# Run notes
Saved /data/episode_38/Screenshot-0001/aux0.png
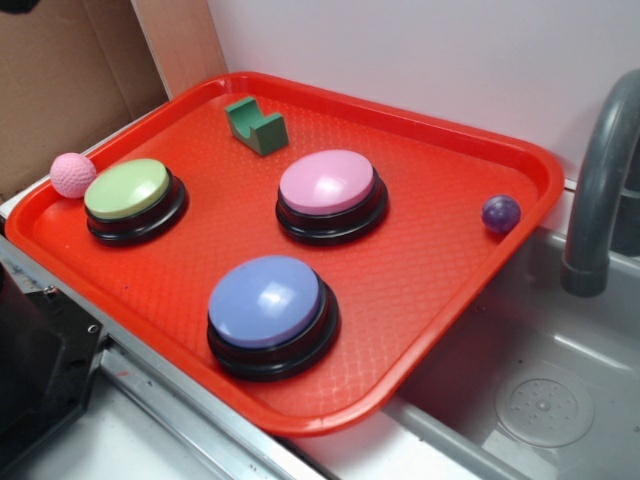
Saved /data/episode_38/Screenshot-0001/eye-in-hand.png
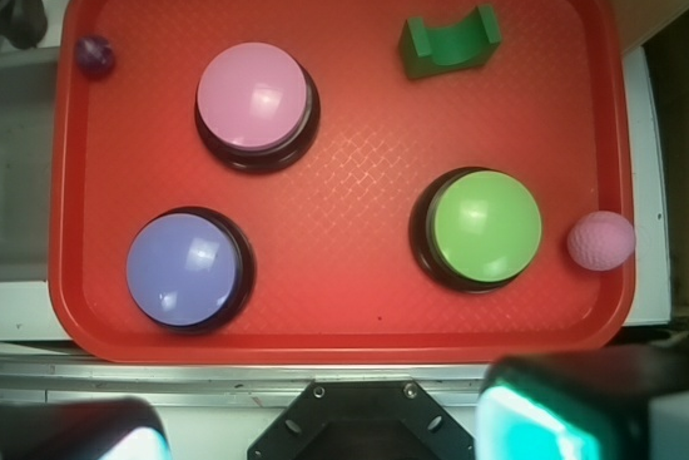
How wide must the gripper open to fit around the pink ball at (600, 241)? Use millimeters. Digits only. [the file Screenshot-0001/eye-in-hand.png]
42
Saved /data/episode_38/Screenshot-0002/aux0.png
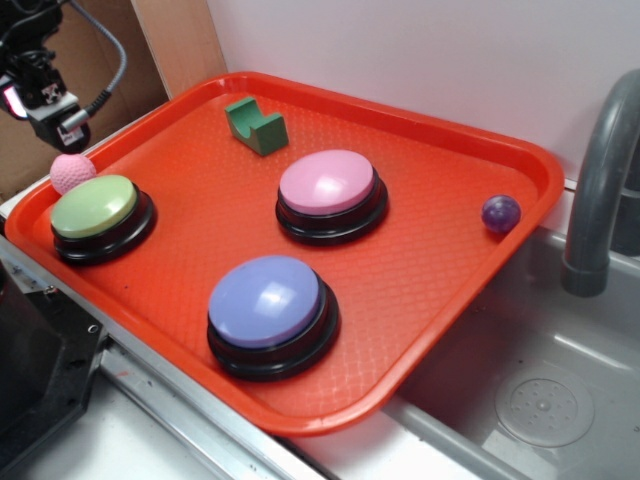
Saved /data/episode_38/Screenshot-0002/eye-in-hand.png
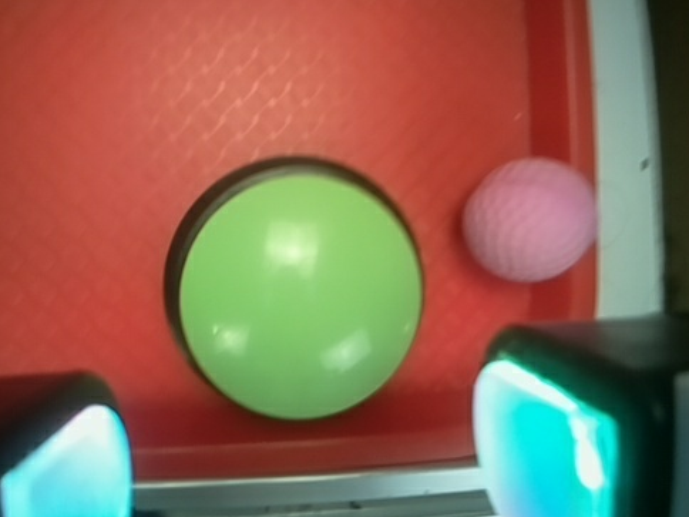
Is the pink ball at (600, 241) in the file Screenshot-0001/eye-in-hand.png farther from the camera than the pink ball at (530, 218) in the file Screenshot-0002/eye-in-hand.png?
yes
